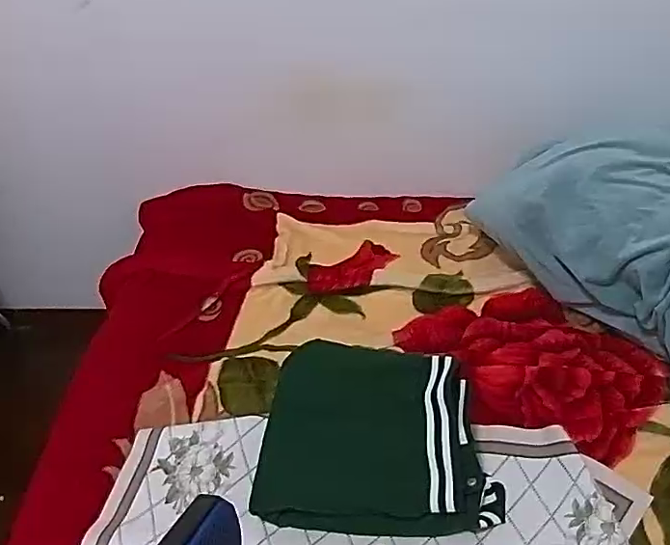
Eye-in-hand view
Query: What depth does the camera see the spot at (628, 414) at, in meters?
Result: 0.965 m
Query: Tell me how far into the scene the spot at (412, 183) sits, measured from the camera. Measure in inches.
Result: 62.0 in
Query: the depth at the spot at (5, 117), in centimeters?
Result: 165.2 cm
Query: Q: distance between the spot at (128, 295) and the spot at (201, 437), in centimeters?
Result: 49.0 cm
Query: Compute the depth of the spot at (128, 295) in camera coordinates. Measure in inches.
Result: 54.9 in
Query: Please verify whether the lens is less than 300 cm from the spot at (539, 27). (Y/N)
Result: Y
